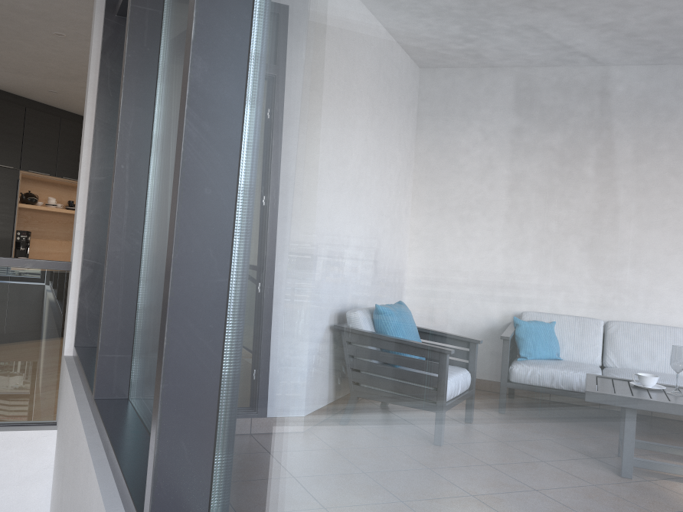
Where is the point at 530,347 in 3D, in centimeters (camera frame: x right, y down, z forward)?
(16, 8, 57)

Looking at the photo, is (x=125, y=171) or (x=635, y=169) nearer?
(x=635, y=169)

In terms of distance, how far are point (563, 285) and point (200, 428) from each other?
3.36 ft

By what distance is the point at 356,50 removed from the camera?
93cm

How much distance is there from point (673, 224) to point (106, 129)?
3.56 meters

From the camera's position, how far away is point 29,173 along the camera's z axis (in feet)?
24.4

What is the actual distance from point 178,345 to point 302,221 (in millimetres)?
467

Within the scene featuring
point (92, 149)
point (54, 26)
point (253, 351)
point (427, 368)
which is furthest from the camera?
point (54, 26)

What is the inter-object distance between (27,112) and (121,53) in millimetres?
4347

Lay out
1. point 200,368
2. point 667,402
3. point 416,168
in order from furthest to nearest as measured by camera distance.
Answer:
point 200,368
point 416,168
point 667,402

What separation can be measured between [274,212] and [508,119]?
2.08ft

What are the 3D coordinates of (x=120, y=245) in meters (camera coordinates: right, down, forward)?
(-0.82, -0.04, 2.50)

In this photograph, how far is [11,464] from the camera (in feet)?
11.6

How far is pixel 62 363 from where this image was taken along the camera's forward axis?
146 inches

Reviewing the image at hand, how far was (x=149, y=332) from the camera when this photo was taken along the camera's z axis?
2.25 m

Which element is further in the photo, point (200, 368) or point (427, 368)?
point (200, 368)

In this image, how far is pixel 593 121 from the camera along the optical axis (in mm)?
526

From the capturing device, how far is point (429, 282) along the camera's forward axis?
0.72 metres

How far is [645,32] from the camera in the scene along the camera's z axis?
1.60ft

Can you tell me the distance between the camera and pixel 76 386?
115 inches

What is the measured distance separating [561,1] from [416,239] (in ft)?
0.94

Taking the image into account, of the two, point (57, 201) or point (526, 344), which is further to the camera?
point (57, 201)

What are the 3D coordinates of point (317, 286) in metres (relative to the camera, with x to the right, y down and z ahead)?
(-0.04, 0.04, 0.99)
